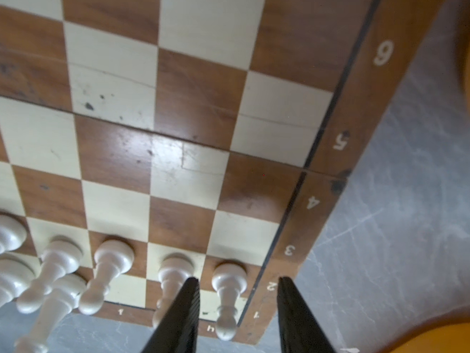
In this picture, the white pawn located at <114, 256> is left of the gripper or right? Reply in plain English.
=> Aligning the TCP with the white pawn located at <114, 256> requires a shift to the left.
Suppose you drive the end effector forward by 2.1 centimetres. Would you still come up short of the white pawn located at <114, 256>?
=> no
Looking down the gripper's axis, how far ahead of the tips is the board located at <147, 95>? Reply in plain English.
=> Measured along the approach axis, the fingertips are short of the board by 1.1 centimetres.
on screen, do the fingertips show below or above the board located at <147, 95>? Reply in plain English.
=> The fingertips appear below the board located at <147, 95> in the photo.
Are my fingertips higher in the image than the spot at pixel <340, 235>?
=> No.
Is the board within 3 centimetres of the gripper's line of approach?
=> no
